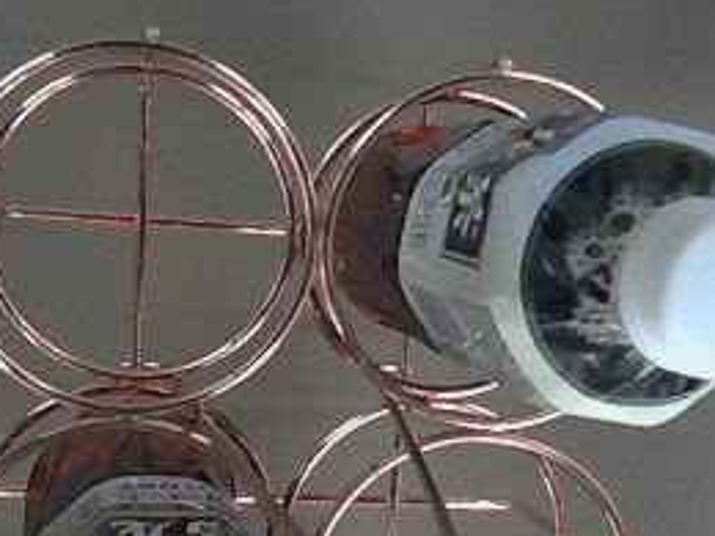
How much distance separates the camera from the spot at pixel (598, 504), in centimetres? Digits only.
50.3
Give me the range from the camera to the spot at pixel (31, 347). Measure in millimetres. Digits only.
484
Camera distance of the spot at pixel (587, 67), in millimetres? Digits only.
504
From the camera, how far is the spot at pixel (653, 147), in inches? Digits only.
11.3
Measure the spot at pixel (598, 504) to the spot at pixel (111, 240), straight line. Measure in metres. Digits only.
0.216
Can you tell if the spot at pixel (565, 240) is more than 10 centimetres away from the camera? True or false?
true
